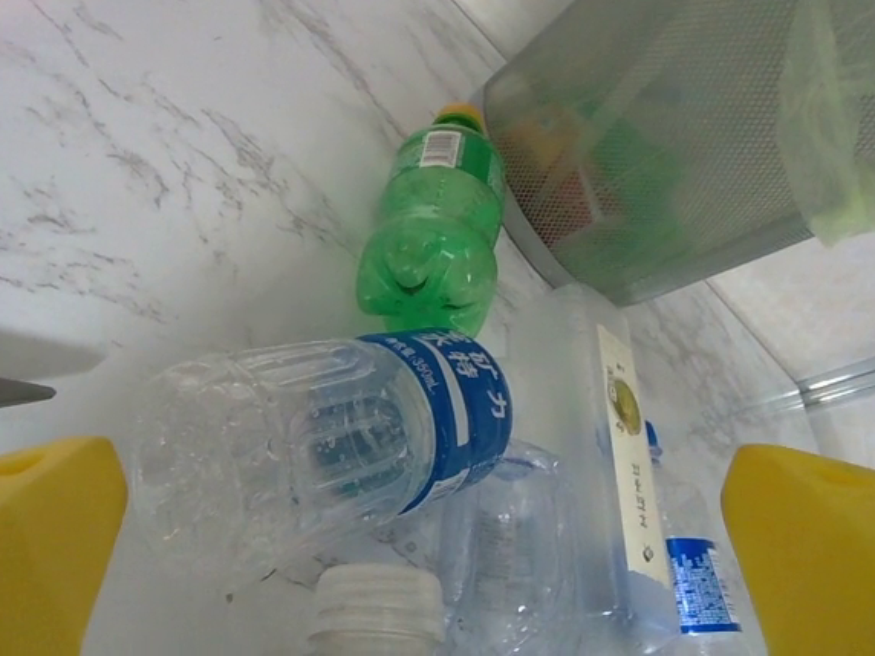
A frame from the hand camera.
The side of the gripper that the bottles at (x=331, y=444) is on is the left.
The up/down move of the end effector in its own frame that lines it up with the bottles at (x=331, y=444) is 4.3 cm down.
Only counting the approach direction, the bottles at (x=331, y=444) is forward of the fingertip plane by 5.0 cm.
